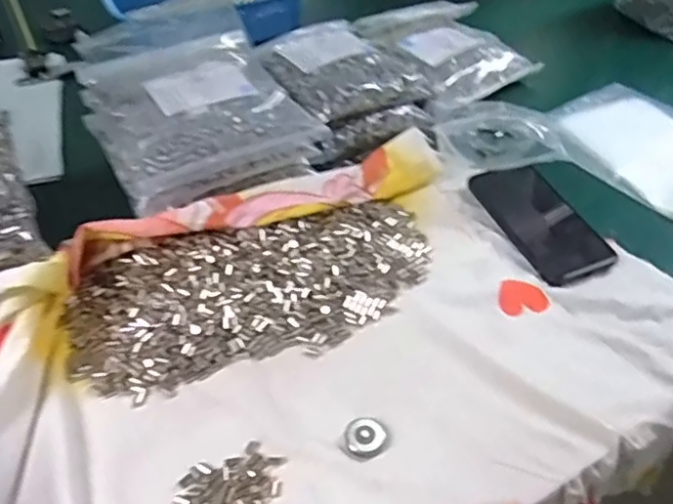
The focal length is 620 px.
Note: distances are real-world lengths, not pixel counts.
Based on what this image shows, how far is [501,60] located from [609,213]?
29.3 cm

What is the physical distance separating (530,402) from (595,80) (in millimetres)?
818

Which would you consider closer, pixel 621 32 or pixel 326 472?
pixel 326 472

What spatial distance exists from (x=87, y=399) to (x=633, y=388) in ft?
1.432

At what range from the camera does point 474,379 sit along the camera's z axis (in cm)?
50.5

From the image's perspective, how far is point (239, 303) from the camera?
55.4cm

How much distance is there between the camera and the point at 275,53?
0.712 meters

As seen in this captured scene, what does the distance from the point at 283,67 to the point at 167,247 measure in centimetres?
24.6

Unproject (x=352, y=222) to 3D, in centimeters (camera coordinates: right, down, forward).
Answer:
(1.6, -3.1, 63.7)

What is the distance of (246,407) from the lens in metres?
0.496

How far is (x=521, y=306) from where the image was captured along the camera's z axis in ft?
1.835

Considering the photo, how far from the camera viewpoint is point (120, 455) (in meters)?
0.463

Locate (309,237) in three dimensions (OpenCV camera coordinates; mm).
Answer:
(-27, -14, 612)

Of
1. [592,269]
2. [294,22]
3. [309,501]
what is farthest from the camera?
[294,22]

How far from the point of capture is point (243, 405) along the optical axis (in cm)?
49.7

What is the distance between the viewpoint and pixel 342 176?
0.647 metres

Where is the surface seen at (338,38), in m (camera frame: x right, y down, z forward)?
(0.002, -0.250, 0.726)

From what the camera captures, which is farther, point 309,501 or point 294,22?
point 294,22

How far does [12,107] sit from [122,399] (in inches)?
19.54

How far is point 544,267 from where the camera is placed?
0.589 m

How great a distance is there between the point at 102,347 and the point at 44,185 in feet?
0.884

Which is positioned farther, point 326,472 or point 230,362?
point 230,362

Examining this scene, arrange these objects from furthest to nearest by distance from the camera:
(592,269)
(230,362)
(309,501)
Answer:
(592,269), (230,362), (309,501)
